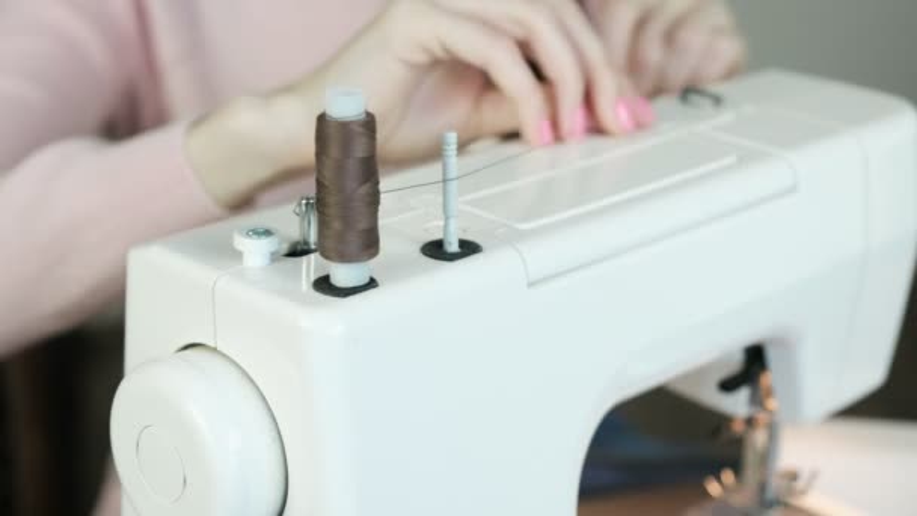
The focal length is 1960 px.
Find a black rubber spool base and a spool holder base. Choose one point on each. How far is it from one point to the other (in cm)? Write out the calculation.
Black rubber spool base: pixel (340, 291), depth ≈ 65.7 cm
Spool holder base: pixel (445, 255), depth ≈ 69.0 cm
Gap in the image plane ≈ 3.7 cm
Depth gap = 69.0 - 65.7 = 3.3 cm
Distance = √(gap in the image plane² + depth gap²) = √(3.7² + 3.3²) = 5.0 cm
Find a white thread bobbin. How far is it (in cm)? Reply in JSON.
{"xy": [347, 112], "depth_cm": 63.3}
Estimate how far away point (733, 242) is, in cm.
77.8
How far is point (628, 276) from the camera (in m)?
0.730
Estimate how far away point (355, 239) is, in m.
0.651
